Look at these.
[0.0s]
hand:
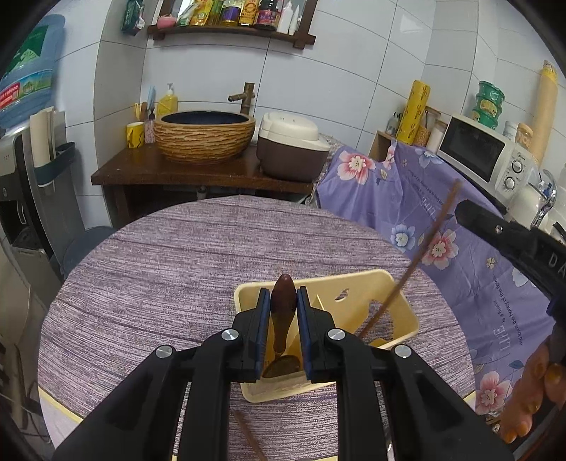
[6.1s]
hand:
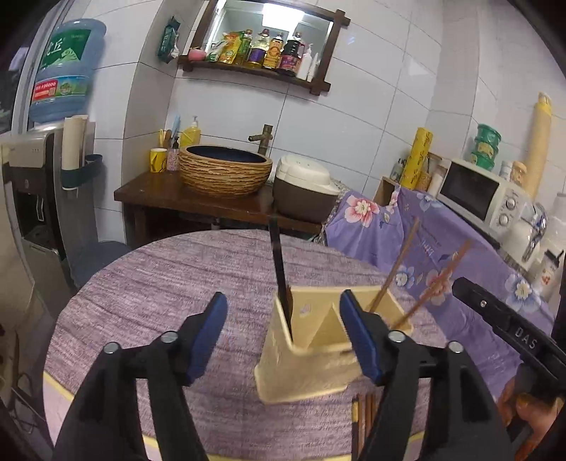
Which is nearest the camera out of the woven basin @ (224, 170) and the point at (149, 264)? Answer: The point at (149, 264)
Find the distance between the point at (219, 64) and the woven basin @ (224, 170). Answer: 22.9 inches
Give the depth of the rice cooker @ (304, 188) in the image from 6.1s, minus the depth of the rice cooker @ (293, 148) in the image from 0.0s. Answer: 3.5 inches
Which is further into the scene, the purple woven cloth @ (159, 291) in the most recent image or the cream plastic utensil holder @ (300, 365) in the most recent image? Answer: The purple woven cloth
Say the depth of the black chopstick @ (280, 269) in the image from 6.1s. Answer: 6.7 inches
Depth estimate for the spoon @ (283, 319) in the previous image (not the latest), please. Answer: 4.7 inches
